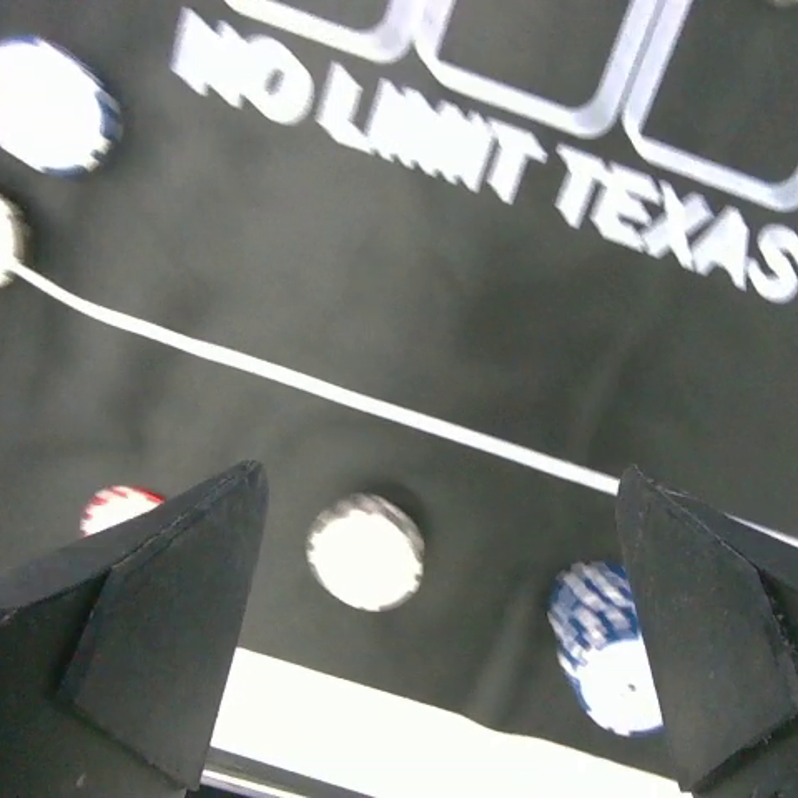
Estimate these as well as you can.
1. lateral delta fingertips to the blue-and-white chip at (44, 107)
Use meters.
left: 0.142 meters
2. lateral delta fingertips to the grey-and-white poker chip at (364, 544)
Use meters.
left: 0.032 meters
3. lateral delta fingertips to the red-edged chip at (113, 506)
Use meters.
left: 0.141 meters
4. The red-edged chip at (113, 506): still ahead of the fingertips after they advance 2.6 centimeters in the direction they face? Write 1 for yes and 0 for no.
1
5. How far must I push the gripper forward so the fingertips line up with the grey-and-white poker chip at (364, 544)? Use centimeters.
3.8 centimeters
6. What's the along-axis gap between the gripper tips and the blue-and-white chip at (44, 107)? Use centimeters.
14.3 centimeters
